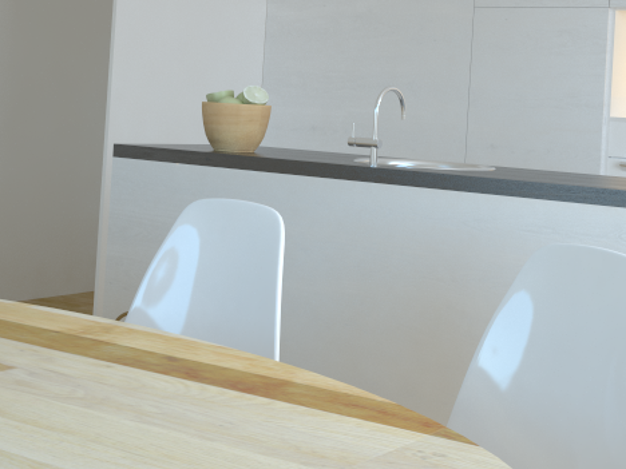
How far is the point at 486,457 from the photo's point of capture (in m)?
1.34

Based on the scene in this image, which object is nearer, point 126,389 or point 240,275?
point 126,389

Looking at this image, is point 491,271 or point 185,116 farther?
point 185,116

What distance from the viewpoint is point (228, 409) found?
4.91 ft

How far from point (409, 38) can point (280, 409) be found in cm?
372

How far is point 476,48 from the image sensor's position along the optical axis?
486 centimetres

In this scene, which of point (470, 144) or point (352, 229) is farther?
point (470, 144)

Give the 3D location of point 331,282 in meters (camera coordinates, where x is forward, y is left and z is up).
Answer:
(3.15, -0.05, -0.12)

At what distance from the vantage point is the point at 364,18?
5.17 meters

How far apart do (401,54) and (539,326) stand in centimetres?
324

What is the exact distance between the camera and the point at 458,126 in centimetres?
493

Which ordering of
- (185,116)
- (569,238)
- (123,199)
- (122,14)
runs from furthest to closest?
(185,116) > (122,14) > (123,199) > (569,238)

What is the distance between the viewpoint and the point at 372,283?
3078 millimetres

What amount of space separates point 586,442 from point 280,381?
1.69ft

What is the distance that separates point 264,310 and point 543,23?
274 centimetres

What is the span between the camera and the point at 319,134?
17.6ft

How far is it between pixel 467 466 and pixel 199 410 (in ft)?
1.16

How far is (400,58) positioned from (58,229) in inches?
91.4

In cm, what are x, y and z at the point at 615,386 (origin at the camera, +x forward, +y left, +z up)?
(181, -46, -23)

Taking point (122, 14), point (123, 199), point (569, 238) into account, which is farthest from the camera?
point (122, 14)

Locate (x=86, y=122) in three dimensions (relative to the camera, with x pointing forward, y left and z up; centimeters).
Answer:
(650, 123, 61)

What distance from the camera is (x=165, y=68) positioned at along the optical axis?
197 inches

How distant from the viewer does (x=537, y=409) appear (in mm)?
1946
